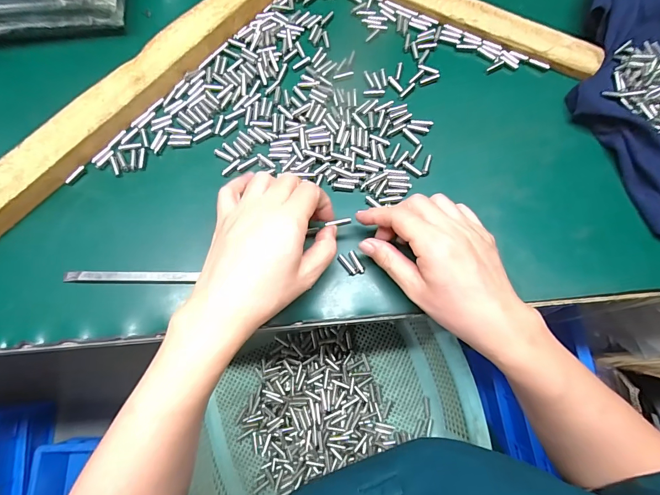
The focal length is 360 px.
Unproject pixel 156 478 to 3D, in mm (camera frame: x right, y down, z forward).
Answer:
(-111, 147, 231)

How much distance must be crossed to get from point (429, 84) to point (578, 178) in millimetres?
170

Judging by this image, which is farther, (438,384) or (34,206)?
(438,384)

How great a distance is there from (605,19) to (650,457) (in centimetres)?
39.4

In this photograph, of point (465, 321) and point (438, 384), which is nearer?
point (465, 321)

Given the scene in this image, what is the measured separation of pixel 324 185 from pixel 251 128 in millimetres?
92

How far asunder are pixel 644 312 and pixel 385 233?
446 mm

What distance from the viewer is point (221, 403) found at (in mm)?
417

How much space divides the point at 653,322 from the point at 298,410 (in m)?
0.492

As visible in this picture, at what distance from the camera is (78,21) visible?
0.368 metres

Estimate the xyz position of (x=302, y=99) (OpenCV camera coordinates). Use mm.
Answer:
(-27, -148, 361)

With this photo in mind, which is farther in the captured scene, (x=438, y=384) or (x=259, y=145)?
(x=438, y=384)

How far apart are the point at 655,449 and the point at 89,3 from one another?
615 mm

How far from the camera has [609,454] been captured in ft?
0.840

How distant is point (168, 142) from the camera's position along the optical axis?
34.5cm

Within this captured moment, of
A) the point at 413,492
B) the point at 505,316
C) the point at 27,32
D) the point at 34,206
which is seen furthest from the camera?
the point at 27,32

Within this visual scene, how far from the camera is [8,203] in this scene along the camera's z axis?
0.999 feet

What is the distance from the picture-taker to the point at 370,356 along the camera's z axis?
1.378 ft

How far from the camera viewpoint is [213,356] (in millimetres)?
230

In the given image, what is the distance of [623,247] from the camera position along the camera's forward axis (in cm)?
31.6

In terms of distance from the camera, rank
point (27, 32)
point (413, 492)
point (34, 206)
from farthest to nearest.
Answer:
point (27, 32), point (34, 206), point (413, 492)

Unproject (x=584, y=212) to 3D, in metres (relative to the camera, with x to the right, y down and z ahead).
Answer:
(0.232, -0.031, 0.330)

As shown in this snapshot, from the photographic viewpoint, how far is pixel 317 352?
41.9cm
